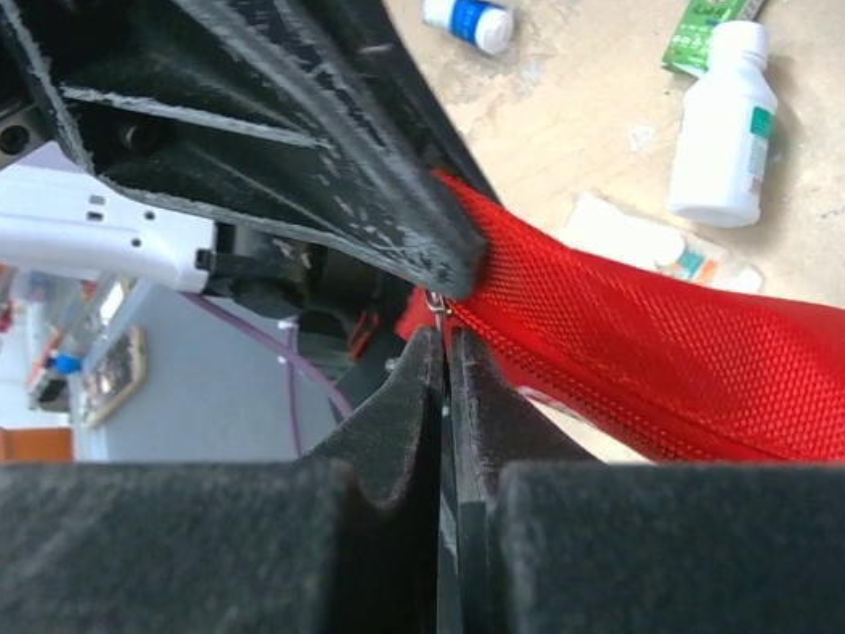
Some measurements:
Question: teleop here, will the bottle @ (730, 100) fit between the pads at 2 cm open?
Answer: No.

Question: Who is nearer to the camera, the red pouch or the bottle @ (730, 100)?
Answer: The red pouch.

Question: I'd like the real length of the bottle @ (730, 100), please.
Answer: 10.5 cm.

